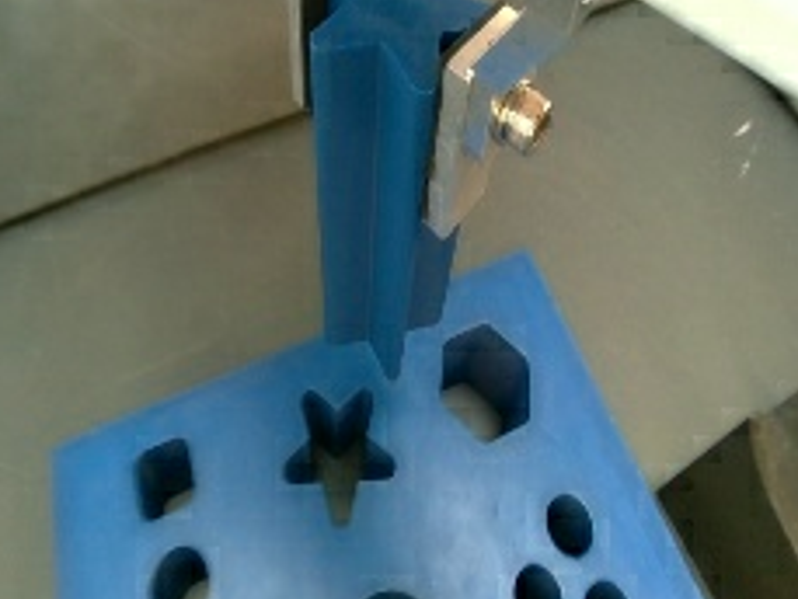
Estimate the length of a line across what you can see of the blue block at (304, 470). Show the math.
Real size ≈ 24.3 cm
Edge pixels: (57, 470), (635, 470)
Size in the image = 635 − 57 = 578 px
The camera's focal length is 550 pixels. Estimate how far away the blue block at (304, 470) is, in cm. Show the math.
Depth = focal length × real size ÷ size in the image = 550 × 24.3 ÷ 578 = 23.1 cm
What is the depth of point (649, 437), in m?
0.29
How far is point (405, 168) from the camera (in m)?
0.12
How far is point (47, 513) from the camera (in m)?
0.26
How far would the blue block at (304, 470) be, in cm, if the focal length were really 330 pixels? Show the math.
Depth = focal length × real size ÷ size in the image = 330 × 24.3 ÷ 578 = 13.9 cm
